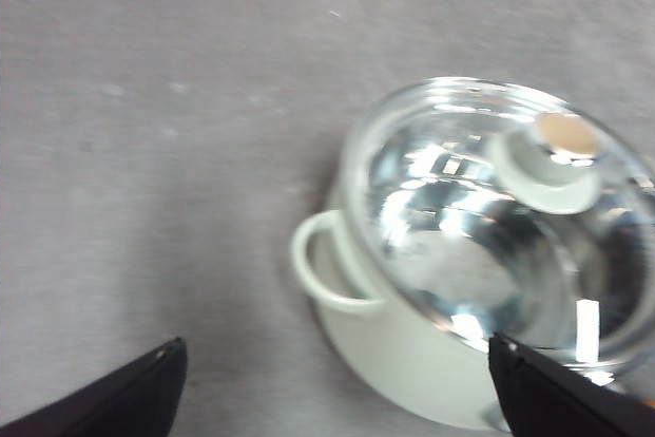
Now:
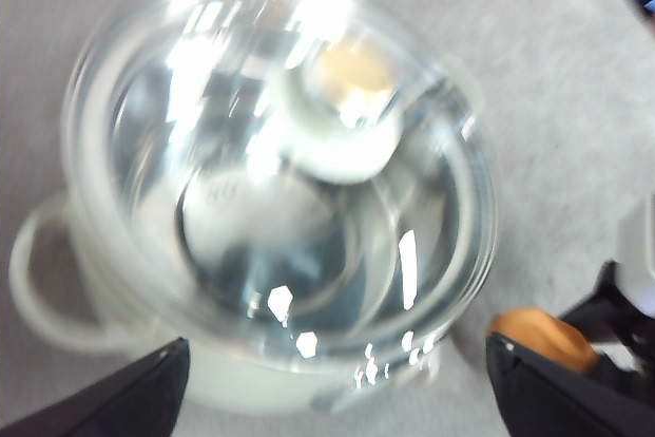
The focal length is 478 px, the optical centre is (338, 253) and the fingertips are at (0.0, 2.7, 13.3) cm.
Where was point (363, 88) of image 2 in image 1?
[574, 144]
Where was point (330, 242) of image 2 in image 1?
[507, 297]
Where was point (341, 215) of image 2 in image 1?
[520, 277]
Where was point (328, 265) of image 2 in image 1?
[504, 315]
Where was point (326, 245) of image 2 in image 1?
[503, 299]
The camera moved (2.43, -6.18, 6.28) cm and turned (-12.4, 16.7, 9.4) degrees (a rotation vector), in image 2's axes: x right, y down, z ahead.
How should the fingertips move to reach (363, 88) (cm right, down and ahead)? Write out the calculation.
Same point in image 1: (574, 144)
Lens distortion: small
With the camera's turn undone = (574, 144) rotated by (12.4, -16.7, -9.4) degrees = (402, 17)
Parallax in y = 17 − 88 = -71 px
Pixels from centre = 17 − 253 = -236 px
Depth = (focal length × move down − pixels from centre × move ahead) / parallax = (478 × (-6.18) − (-236) × 6.28) / (-71) = (-2954.04 − (-1482.08)) / (-71) = -1471.96 / (-71) = 20.7 cm
Right of the camera = (x − centre x) × depth / focal length = (363 − 338) × 20.7 / 478 = 1.1 cm
Down from the camera = (y − centre y) × depth / focal length = (88 − 253) × 20.7 / 478 = -7.1 cm
Offset = (right, down, depth) − fingertips = (1.1, -7.1, 20.7) − (0.0, 2.7, 13.3) = (1.1, -9.8, 7.4) cm
If I closed now, would that point be between the fingertips? no
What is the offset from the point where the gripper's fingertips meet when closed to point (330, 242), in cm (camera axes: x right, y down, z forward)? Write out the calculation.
Same point in image 1: (507, 297)
Lens distortion: small
With the camera's turn undone = (507, 297) rotated by (12.4, -16.7, -9.4) degrees = (358, 178)
Parallax in y = 178 − 242 = -64 px
Pixels from centre = 178 − 253 = -75 px
Depth = (focal length × move down − pixels from centre × move ahead) / parallax = (478 × (-6.18) − (-75) × 6.28) / (-64) = (-2954.04 − (-471)) / (-64) = -2483.04 / (-64) = 38.8 cm
Right of the camera = (x − centre x) × depth / focal length = (330 − 338) × 38.8 / 478 = -0.6 cm
Down from the camera = (y − centre y) × depth / focal length = (242 − 253) × 38.8 / 478 = -0.9 cm
Offset = (right, down, depth) − fingertips = (-0.6, -0.9, 38.8) − (0.0, 2.7, 13.3) = (-0.6, -3.6, 25.5) cm
If I closed now, would that point be between the fingertips? no
